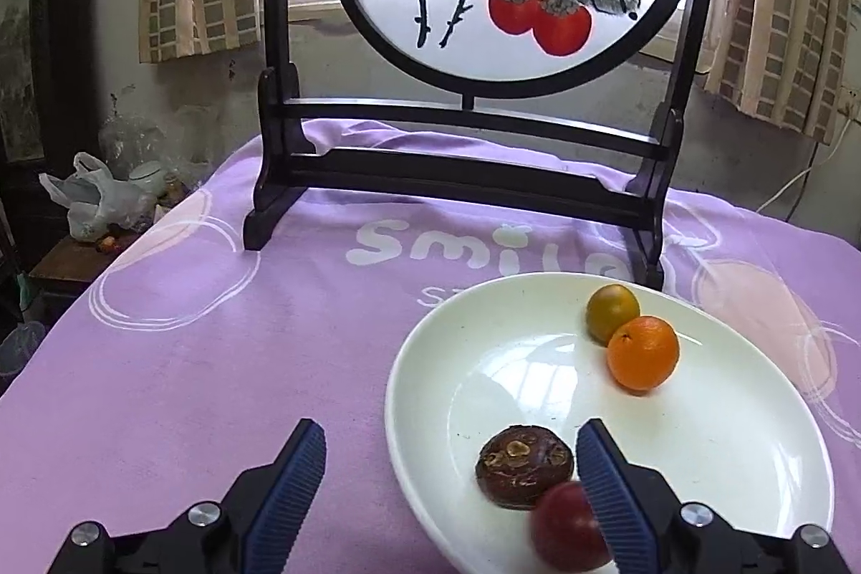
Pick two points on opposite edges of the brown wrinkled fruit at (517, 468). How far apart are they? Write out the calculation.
Physical size ≈ 4.1 cm
Edges: (485, 495), (557, 436)
Size in the image = √((557 − 485)² + (495 − 436)²) = 93 px
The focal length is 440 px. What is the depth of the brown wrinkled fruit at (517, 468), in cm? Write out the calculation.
Distance = focal length × physical size / size in the image = 440 × 4.1 / 93 = 19.4 cm
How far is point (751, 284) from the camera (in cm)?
34.6
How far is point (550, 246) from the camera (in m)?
0.369
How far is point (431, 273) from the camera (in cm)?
32.9
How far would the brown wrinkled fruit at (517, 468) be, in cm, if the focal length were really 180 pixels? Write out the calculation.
Distance = focal length × physical size / size in the image = 180 × 4.1 / 93 = 7.9 cm
